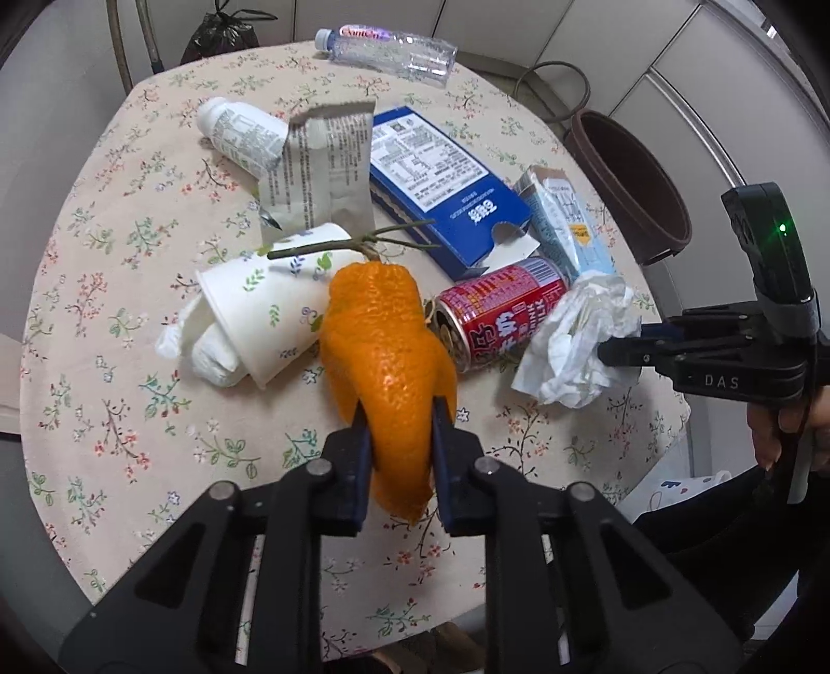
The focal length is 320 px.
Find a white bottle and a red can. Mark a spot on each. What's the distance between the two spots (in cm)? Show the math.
White bottle: at (243, 132), depth ≈ 18.2 cm
Red can: at (488, 314), depth ≈ 16.8 cm
Offset in the image plane ≈ 21.2 cm
Depth offset = 18.2 − 16.8 = 1.4 cm
Straight-line distance = √(offset in the image plane² + depth offset²) = √(21.2² + 1.4²) = 21.2 cm
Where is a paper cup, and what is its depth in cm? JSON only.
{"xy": [269, 305], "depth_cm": 13.6}
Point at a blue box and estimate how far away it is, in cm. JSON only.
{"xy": [422, 176], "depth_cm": 21.9}
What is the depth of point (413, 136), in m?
0.233
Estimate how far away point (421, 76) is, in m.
0.314
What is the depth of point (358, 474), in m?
0.077
